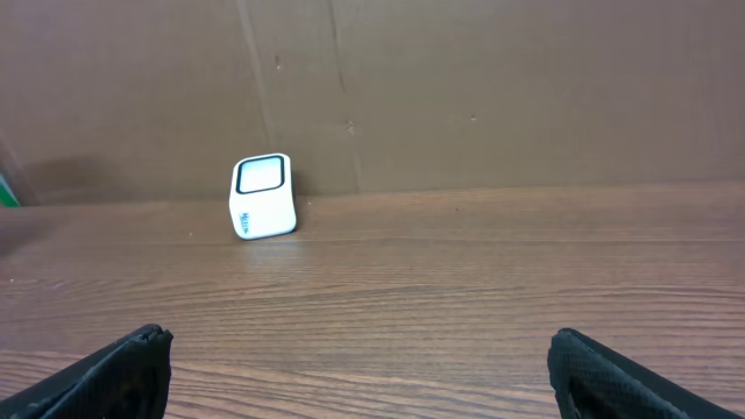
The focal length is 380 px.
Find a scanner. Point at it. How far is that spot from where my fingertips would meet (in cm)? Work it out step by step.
Where the fingertips would meet: at (368, 346), depth ≈ 9.5 cm
Scanner: at (262, 194), depth ≈ 53.8 cm
Ahead = object depth - fingertip depth = 53.8 - 9.5 = 44.3 cm
Right of the fingertips ≈ -15.2 cm
Down from the fingertips ≈ -5.3 cm
Total distance = √(ahead² + right² + down²) = √(44.3² + (-15.2)² + (-5.3)²) = 47.1 cm
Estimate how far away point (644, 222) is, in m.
0.46
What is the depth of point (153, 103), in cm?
67.2
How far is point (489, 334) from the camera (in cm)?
33.3
